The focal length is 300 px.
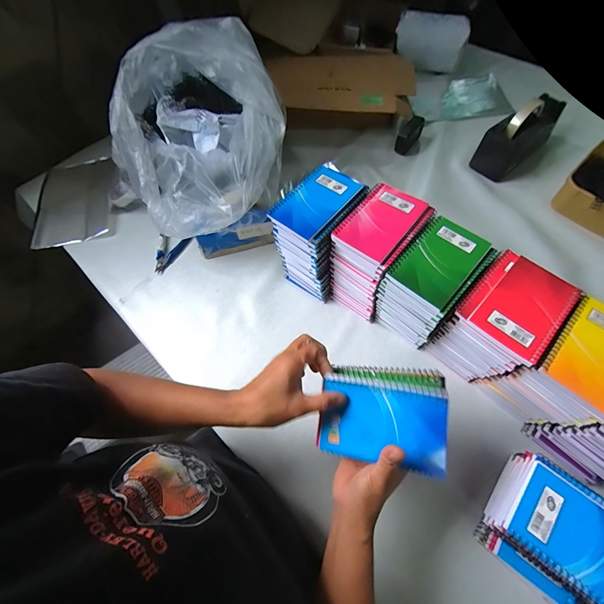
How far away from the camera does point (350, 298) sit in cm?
52.2

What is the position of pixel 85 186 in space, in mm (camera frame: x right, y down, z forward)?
(-535, -285, 732)

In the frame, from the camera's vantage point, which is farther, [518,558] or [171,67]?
[171,67]

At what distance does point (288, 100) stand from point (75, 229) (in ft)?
1.983

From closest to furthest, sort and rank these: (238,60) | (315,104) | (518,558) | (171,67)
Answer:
1. (518,558)
2. (238,60)
3. (171,67)
4. (315,104)

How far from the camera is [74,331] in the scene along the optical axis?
3.678 feet

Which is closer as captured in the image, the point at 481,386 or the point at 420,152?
the point at 481,386

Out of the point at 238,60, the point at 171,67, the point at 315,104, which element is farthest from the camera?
the point at 315,104

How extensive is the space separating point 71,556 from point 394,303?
0.397 metres

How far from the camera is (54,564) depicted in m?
0.147

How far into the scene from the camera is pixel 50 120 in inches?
31.22

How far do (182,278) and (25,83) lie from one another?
62.0 centimetres

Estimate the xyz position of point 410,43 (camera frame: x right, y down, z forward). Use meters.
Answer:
(0.284, -0.675, 0.775)

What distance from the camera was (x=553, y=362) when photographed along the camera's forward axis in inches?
13.30

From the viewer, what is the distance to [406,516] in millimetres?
421

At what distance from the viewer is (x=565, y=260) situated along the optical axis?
1.888 ft

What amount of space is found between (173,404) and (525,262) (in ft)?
1.522

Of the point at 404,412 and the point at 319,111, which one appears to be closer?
the point at 404,412

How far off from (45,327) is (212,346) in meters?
0.921

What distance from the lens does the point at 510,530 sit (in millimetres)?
307

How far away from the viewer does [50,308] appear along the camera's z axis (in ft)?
3.408

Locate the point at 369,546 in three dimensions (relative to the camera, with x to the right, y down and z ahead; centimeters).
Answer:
(6.7, 24.2, 29.3)

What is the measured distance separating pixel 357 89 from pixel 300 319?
57.3cm
